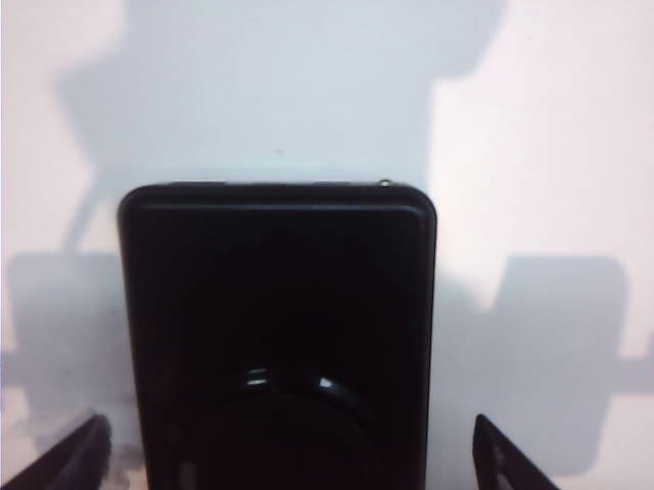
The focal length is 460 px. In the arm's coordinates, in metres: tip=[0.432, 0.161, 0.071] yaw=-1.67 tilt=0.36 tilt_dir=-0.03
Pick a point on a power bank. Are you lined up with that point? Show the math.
Power bank: pixel (276, 315)
Spot straight below the gripper: (296, 396)
Gap right in the image ≈ -0.005 m
Gap up in the image ≈ 0.019 m
Image right, in the arm's axes = (cos(yaw), sin(yaw)) = (cos(-1.67), sin(-1.67)) = (-0.099, -0.995)
Image up, in the arm's axes = (-sin(yaw), cos(yaw)) = (0.995, -0.099)
Move = gap right · image right + gap up · image up = -0.005 · (-0.099, -0.995) + 0.019 · (0.995, -0.099) = (0.019, 0.003) m
Goal = tip + move = (0.432, 0.161) + (0.019, 0.003) = (0.451, 0.164) m
Length of the move = √(0.019² + 0.003²) = 0.019 m
Lined up (within 0.02 m)? 0.019 < 0.02, so yes
